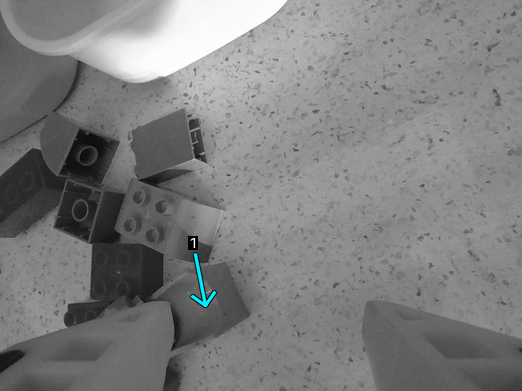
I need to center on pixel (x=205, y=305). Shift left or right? left
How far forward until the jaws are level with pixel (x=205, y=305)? 4.1 cm
